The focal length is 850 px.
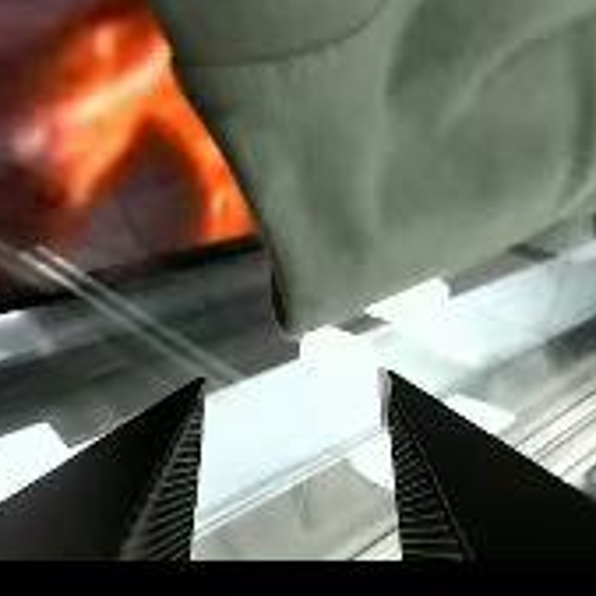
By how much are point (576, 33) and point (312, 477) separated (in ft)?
0.556

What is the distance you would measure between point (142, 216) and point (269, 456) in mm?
94

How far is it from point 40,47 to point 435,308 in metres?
0.167

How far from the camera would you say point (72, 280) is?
17.3 cm

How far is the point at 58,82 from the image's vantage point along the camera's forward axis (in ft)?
0.502

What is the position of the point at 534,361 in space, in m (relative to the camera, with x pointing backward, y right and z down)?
(-0.353, 0.098, 0.026)

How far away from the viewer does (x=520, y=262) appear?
0.312 meters

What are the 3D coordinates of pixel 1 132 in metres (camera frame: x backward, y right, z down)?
(-0.150, -0.053, -0.030)

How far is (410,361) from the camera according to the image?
281 millimetres

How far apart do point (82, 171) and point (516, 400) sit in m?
0.242

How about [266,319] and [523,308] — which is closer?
[266,319]

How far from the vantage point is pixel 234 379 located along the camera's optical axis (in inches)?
8.69

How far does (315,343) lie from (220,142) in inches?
2.93

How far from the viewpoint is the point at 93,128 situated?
0.532 ft

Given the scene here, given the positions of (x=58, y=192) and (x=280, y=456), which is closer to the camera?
(x=58, y=192)

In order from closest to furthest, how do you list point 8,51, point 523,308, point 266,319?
point 8,51, point 266,319, point 523,308

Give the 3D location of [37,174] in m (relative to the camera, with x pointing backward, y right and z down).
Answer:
(-0.158, -0.049, -0.023)

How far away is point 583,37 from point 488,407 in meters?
0.143

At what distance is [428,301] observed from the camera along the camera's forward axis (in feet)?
0.904

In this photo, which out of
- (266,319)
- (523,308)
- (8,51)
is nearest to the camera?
(8,51)

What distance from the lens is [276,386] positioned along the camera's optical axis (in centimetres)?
23.5

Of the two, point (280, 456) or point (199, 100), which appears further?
point (280, 456)

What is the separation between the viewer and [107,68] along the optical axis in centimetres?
15.9
